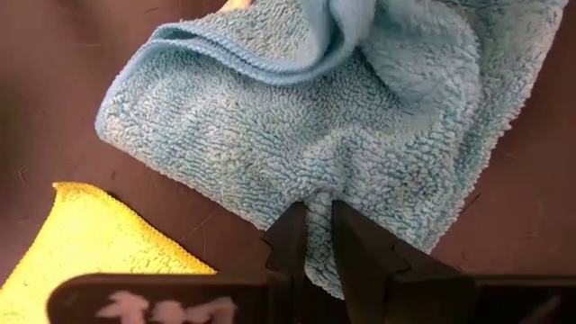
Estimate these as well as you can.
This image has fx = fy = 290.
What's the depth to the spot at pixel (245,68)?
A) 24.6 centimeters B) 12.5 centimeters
B
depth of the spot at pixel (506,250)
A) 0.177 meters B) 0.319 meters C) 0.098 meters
C
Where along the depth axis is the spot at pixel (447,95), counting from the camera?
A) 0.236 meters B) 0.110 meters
B
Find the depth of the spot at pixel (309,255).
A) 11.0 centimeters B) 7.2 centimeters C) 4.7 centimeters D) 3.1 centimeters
A
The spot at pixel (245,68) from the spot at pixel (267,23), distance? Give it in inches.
1.0 inches.
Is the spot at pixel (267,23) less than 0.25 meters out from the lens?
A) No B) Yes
B
